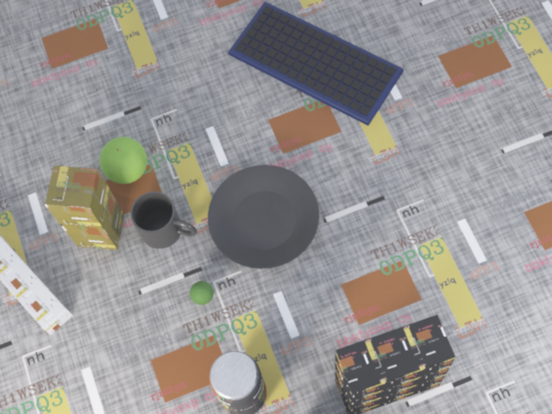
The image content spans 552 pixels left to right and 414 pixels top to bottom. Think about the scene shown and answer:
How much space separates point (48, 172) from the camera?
1.587 m

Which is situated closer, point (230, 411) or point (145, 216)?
point (230, 411)

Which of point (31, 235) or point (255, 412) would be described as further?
point (31, 235)

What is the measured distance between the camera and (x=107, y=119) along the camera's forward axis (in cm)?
162.2

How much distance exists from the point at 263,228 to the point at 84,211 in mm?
316

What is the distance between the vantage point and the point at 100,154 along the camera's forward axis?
153.2cm

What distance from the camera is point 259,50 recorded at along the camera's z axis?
5.377ft

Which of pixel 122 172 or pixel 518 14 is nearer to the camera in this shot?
pixel 122 172

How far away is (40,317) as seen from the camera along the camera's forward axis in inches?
56.76

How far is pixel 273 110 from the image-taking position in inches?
63.30

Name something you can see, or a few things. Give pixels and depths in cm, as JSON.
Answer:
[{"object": "jar", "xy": [238, 383], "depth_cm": 126.9}, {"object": "keyboard", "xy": [316, 63], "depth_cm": 162.2}]

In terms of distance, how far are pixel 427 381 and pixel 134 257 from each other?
1.762ft

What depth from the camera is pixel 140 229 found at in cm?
144.8

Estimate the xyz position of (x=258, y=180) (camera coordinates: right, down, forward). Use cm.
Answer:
(-3.1, -4.6, 154.3)

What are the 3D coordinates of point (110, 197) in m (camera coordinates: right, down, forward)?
(-0.273, -0.016, 1.455)

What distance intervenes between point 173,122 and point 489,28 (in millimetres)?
613

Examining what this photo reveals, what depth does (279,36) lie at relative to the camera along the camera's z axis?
1.648 metres

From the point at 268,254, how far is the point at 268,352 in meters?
0.165
